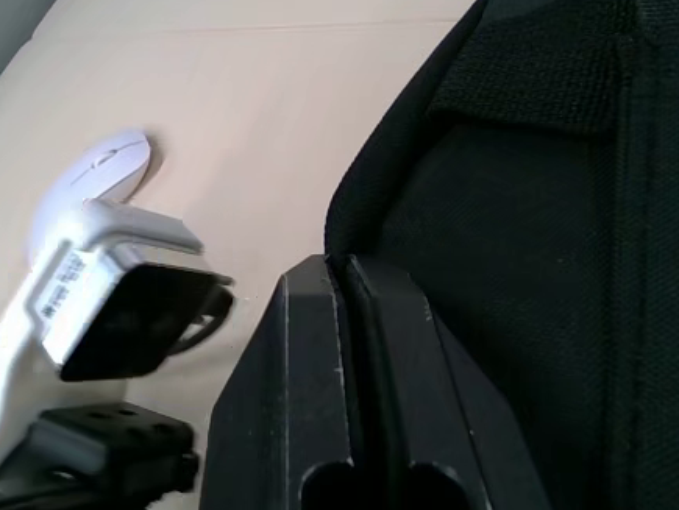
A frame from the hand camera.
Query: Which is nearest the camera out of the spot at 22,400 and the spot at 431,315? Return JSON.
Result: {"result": "spot at 431,315"}
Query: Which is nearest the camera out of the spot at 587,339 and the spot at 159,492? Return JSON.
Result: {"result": "spot at 587,339"}
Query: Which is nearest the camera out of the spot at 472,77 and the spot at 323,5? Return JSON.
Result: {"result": "spot at 472,77"}
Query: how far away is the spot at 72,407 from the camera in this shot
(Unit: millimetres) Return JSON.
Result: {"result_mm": 171}
